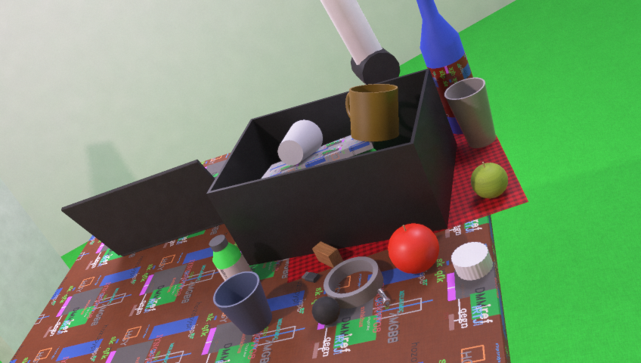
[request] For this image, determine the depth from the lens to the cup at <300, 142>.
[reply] 119.7 cm
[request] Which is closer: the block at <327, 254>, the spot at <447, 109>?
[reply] the block at <327, 254>
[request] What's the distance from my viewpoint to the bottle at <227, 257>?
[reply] 117.7 cm
